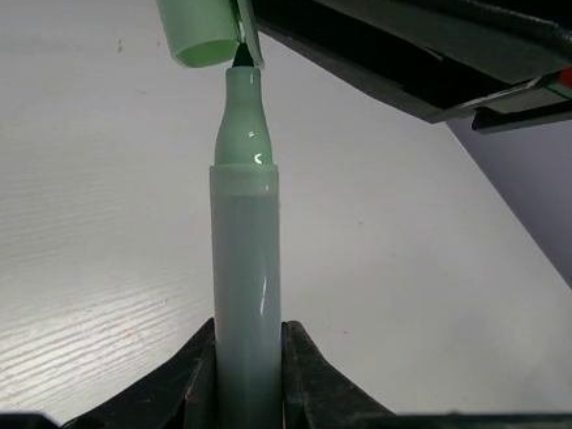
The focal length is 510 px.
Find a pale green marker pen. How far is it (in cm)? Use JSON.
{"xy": [243, 171], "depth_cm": 10.1}
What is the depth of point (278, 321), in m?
0.110
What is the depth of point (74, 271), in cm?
31.1
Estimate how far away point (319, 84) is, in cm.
58.9
